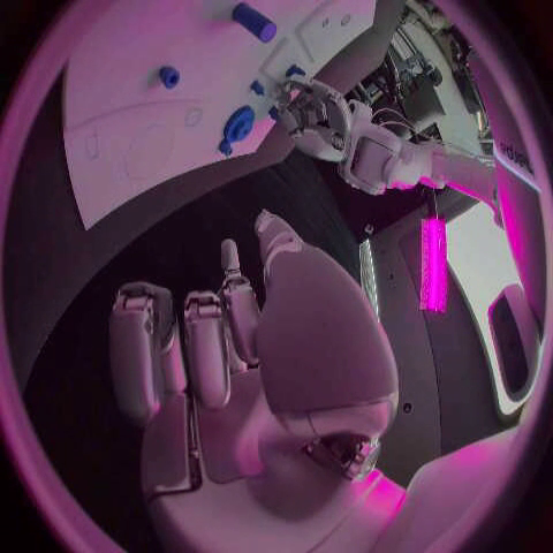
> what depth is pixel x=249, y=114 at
0.20 m
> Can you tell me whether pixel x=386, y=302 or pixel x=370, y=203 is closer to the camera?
pixel x=386, y=302
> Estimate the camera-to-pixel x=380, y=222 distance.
2.35 m
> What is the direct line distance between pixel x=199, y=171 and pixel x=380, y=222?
3.03 m
